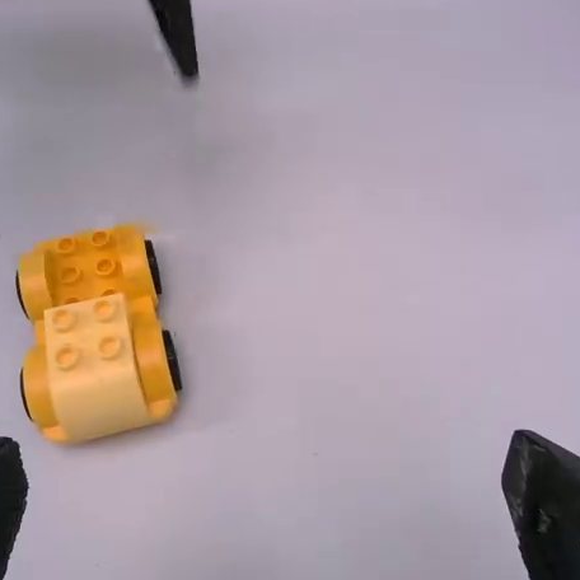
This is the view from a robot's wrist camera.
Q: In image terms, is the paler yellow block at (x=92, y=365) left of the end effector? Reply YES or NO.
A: YES.
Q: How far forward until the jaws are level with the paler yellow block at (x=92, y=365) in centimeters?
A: 8.5 centimetres.
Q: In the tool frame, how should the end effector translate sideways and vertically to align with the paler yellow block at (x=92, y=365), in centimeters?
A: Left: 6.4 centimetres, down: 3.9 centimetres.
